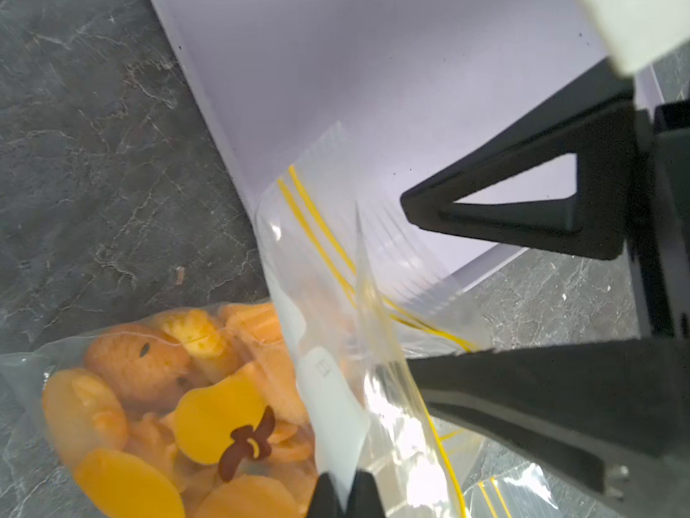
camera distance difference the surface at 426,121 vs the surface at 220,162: 5.2cm
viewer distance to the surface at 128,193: 20.7cm
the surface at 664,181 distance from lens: 10.1cm
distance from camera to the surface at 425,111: 27.8cm
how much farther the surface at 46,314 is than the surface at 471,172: 4.8cm
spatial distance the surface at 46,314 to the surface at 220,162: 10.7cm
